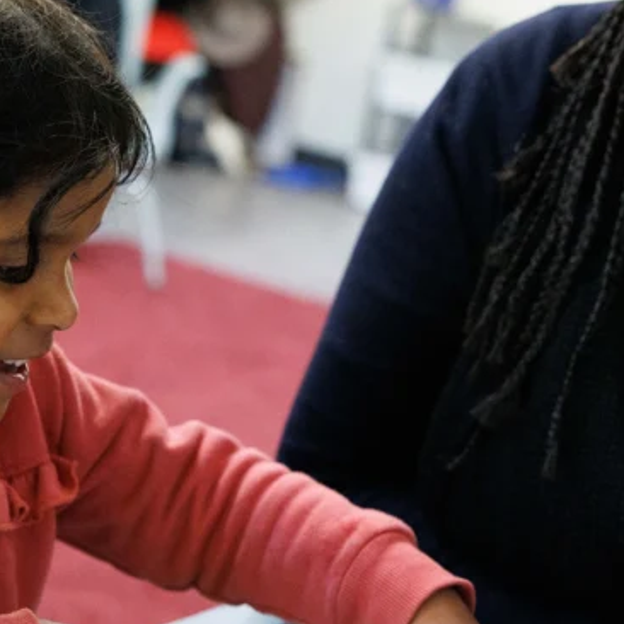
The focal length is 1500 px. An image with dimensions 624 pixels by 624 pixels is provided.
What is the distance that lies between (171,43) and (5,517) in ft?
14.2

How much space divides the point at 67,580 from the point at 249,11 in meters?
4.11

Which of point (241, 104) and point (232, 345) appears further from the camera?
point (241, 104)

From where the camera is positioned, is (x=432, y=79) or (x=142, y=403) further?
(x=432, y=79)

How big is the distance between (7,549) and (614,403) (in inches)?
15.9

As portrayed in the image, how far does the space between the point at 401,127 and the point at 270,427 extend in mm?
3251

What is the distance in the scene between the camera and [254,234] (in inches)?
182

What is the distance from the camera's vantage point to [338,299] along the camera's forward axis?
1103mm

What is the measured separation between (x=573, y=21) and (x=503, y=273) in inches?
8.2

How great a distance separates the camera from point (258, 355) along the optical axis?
128 inches

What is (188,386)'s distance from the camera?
295 centimetres

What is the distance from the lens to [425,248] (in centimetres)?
108

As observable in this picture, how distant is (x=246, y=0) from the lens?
19.4ft

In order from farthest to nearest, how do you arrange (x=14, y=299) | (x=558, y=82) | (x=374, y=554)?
(x=558, y=82) → (x=374, y=554) → (x=14, y=299)

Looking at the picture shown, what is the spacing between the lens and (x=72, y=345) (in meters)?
3.05

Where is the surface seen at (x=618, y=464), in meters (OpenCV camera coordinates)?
(0.20, 0.10, 0.99)

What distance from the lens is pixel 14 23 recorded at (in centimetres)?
80

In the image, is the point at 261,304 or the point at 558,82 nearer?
the point at 558,82

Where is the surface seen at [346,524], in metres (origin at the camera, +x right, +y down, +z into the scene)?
(0.02, 0.13, 0.93)

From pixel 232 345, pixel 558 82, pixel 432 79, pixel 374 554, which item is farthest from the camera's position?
pixel 432 79

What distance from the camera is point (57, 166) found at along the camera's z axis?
0.78 metres

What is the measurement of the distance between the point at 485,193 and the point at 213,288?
107 inches

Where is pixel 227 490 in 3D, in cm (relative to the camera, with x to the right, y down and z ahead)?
(-5, 12, 97)
